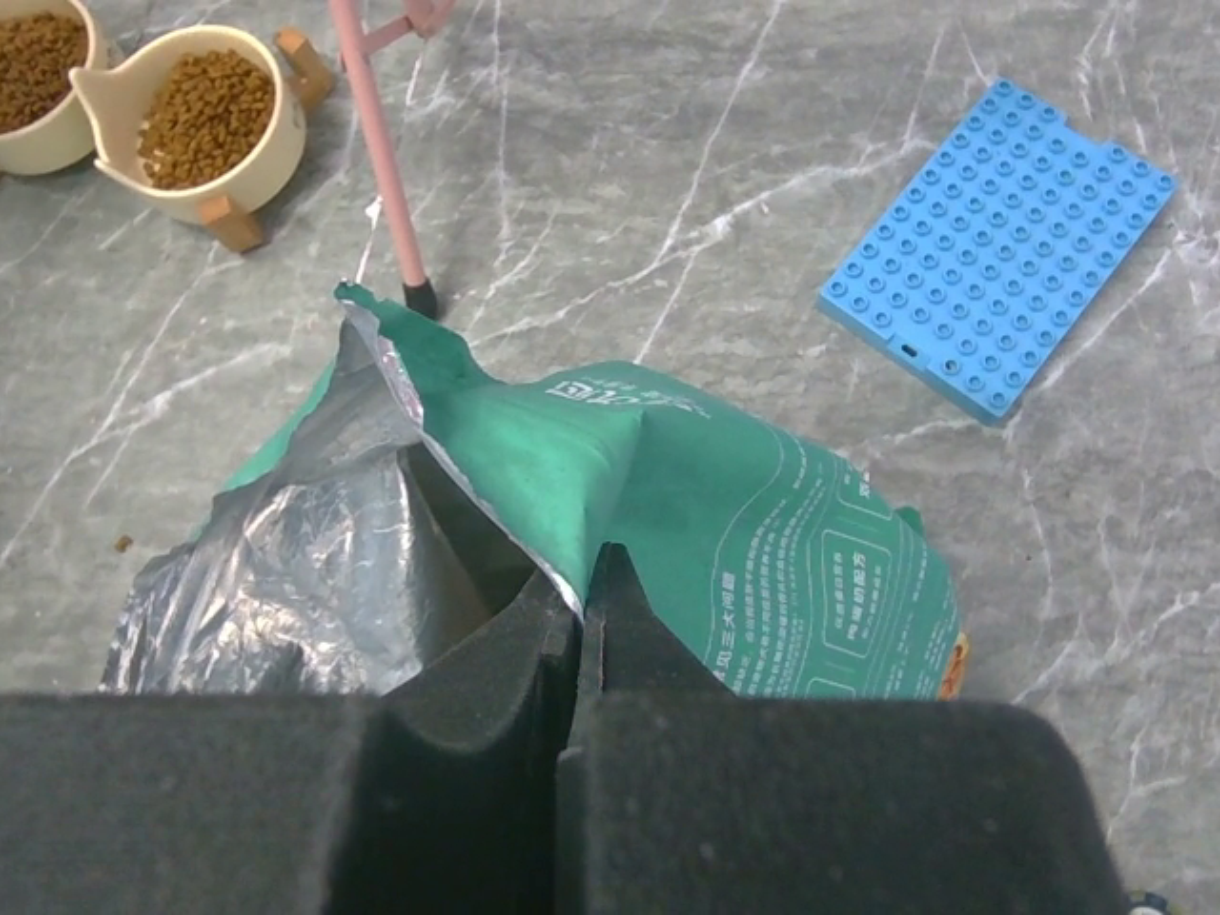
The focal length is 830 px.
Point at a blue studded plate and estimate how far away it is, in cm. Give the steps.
Position in the image: (967, 284)
Endpoints: (912, 180), (1085, 309)
Size in the image = √((1085 − 912)² + (309 − 180)²) = 216 px
Actual size ≈ 12.7 cm
Distance from the camera = focal length × actual size / size in the image = 830 × 12.7 / 216 = 48.8 cm
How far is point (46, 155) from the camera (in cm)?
56.2
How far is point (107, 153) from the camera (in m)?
0.528
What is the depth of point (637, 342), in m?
0.519
